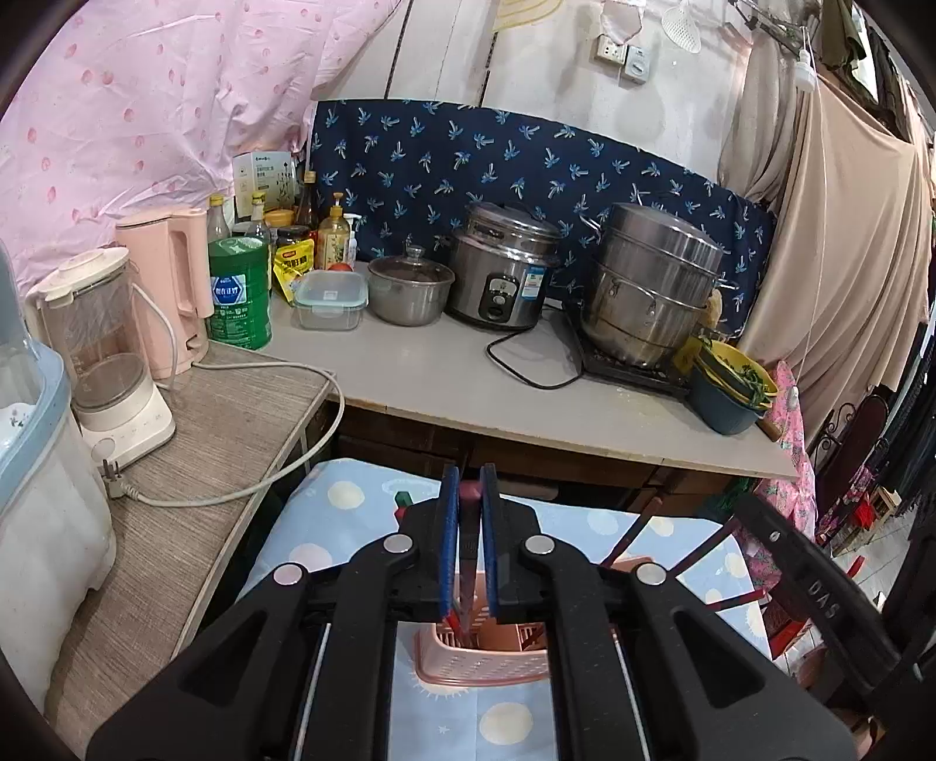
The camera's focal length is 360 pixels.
Which way should a wrist camera swing, left or right, to re-center its view from the rice cooker to the pink kettle?
left

Which side of the steamer pot near (653, 281) would you tap to send it toward the middle of the picture, right or left?
right

